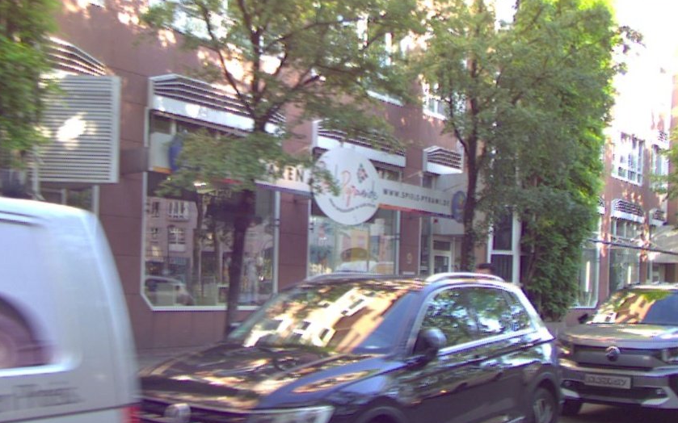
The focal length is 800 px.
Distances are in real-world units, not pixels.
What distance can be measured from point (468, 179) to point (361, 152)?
3795 mm

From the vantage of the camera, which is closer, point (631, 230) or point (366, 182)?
point (366, 182)

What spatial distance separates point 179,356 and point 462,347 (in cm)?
205

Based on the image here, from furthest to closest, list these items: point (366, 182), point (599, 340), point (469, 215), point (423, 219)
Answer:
point (423, 219) > point (469, 215) > point (366, 182) > point (599, 340)

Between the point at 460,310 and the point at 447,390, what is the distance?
1.03 m

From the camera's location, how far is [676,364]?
9.27m

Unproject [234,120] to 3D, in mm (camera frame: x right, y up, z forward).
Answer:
(-2136, 1782, 16369)

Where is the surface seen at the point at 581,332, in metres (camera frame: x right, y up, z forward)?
(2.79, -1.39, 10.00)

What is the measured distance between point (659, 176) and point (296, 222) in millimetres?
22645

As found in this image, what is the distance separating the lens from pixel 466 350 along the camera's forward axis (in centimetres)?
595

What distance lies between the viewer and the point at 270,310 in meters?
6.42

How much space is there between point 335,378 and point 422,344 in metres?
1.08

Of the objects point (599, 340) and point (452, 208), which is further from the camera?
point (452, 208)

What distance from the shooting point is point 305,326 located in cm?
701

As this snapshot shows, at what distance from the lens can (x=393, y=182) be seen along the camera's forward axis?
1875 cm

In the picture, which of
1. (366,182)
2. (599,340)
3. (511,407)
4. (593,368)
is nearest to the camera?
(511,407)

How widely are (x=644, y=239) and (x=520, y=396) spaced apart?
3364cm

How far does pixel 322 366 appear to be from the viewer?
15.9 ft

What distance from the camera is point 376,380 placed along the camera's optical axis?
4.83m

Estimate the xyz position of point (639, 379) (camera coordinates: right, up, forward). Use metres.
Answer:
(3.21, -1.79, 9.35)

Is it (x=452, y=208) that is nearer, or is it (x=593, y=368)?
(x=593, y=368)

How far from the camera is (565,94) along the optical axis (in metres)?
23.9

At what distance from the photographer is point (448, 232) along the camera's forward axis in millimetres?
23779
